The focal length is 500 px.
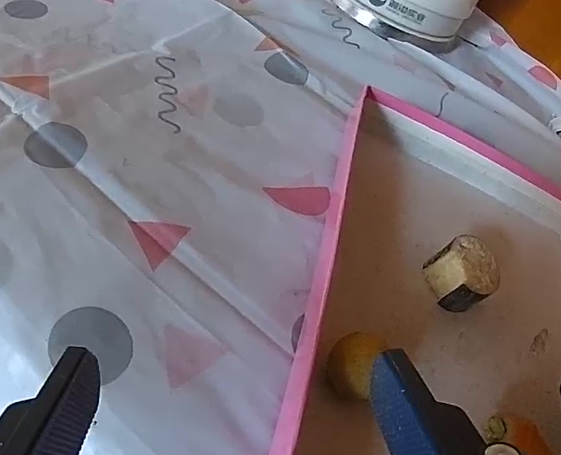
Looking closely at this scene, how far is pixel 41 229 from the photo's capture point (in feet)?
0.600

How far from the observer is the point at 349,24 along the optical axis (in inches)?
15.45

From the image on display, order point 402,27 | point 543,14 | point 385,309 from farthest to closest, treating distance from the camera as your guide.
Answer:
point 543,14
point 402,27
point 385,309

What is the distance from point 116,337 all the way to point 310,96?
208 millimetres

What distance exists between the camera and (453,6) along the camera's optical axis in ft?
1.331

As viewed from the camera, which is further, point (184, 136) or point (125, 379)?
point (184, 136)

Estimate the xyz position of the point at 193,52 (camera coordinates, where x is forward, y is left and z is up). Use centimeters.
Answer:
(30.0, 5.5, 11.3)

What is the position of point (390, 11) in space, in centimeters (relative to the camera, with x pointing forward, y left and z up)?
(41.5, -10.4, 19.7)

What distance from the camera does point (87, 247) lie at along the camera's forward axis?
186 mm

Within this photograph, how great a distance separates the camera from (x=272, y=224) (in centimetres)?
23.1

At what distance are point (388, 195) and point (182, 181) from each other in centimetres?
11.5

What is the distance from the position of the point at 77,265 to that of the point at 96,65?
0.139 m

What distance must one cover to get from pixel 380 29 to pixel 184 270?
0.339 m

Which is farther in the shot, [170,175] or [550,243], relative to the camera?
[550,243]

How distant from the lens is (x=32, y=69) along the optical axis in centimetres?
23.9

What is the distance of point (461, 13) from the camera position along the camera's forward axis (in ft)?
1.374

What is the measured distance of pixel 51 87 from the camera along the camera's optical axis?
0.235 meters

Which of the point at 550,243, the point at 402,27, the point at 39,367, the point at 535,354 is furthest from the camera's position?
the point at 402,27

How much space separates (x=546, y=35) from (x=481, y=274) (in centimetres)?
40.9

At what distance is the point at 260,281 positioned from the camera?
0.682ft

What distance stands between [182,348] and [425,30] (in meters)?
0.382

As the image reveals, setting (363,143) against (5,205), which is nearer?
(5,205)

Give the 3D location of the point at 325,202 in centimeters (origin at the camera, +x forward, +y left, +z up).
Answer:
(25.4, -2.3, 1.3)
